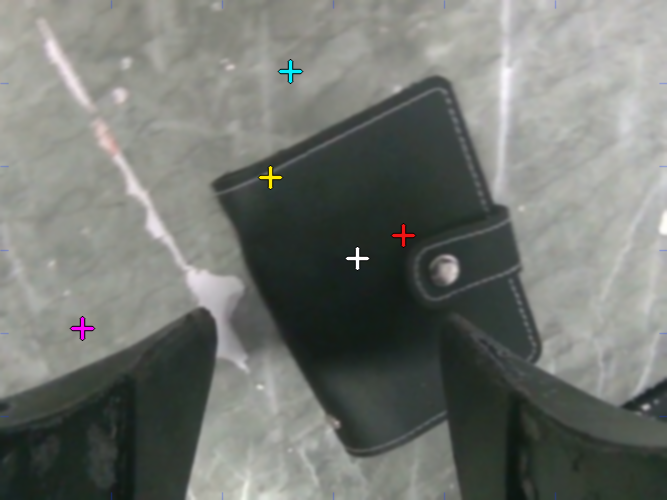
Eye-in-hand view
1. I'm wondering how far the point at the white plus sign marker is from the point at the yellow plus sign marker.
1.4 inches
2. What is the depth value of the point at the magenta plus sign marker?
6.1 inches
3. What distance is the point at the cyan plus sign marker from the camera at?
5.9 inches
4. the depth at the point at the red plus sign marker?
6.0 inches
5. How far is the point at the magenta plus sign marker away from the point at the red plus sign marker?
4.0 inches
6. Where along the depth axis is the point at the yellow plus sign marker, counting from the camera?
5.6 inches
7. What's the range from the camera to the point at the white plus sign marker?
6.0 inches
